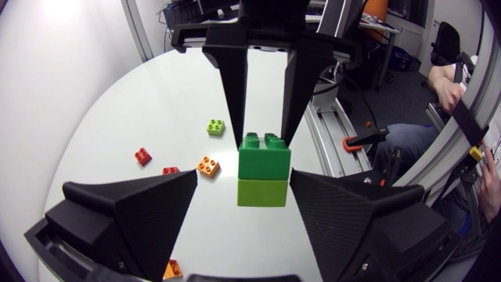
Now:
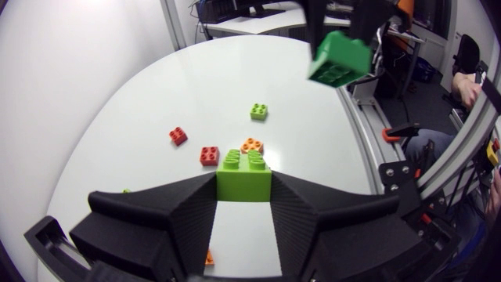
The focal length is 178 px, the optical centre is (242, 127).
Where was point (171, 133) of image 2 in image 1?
[136, 154]
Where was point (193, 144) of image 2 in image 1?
[156, 165]
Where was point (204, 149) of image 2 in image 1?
[165, 169]
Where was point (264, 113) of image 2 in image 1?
[220, 129]
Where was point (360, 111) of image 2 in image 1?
[319, 120]
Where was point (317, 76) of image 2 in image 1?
moved
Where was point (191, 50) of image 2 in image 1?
[158, 61]
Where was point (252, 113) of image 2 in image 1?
[209, 130]
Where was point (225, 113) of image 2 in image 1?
[184, 130]
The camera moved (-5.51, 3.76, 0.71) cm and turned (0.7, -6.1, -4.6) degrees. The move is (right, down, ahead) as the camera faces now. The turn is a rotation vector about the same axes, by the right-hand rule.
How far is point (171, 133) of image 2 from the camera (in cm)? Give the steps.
In image 1: (136, 154)
Lens distortion: too large to triangulate
Depth ≈ 37.7 cm
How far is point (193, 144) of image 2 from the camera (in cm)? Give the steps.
In image 1: (156, 165)
Lens distortion: too large to triangulate
Depth ≈ 37.2 cm
